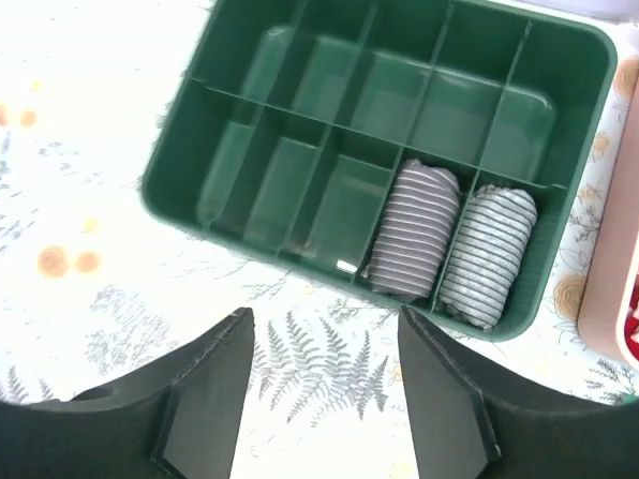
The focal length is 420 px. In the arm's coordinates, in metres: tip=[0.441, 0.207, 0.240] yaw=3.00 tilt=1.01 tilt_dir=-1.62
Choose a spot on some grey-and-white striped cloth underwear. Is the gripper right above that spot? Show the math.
Grey-and-white striped cloth underwear: at (422, 204)
Spot straight below the gripper: (363, 317)
Gap right in the picture ≈ 0.049 m
Gap up in the picture ≈ 0.085 m
Picture right, in the arm's axes = (cos(yaw), sin(yaw)) = (cos(3.00), sin(3.00)) = (-0.990, 0.141)
Picture up, in the arm's axes = (-sin(yaw), cos(yaw)) = (-0.141, -0.990)
Move = gap right · picture right + gap up · picture up = 0.049 · (-0.990, 0.141) + 0.085 · (-0.141, -0.990) = (-0.060, -0.077) m
Goal = tip + move = (0.441, 0.207) + (-0.060, -0.077) = (0.381, 0.130) m
Length of the move = √((-0.060)² + (-0.077)²) = 0.098 m
Lined up (within 0.02 m)? 0.098 ≥ 0.02, so no
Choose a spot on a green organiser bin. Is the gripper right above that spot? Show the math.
Green organiser bin: at (306, 101)
Spot straight below the gripper: (363, 317)
Gap right in the picture ≈ -0.054 m
Gap up in the picture ≈ 0.206 m
Picture right, in the arm's axes = (cos(yaw), sin(yaw)) = (cos(3.00), sin(3.00)) = (-0.990, 0.141)
Picture up, in the arm's axes = (-sin(yaw), cos(yaw)) = (-0.141, -0.990)
Move = gap right · picture right + gap up · picture up = -0.054 · (-0.990, 0.141) + 0.206 · (-0.141, -0.990) = (0.024, -0.212) m
Goal = tip + move = (0.441, 0.207) + (0.024, -0.212) = (0.465, -0.005) m
Length of the move = √(0.024² + (-0.212)²) = 0.213 m
Lined up (within 0.02 m)? 0.213 ≥ 0.02, so no
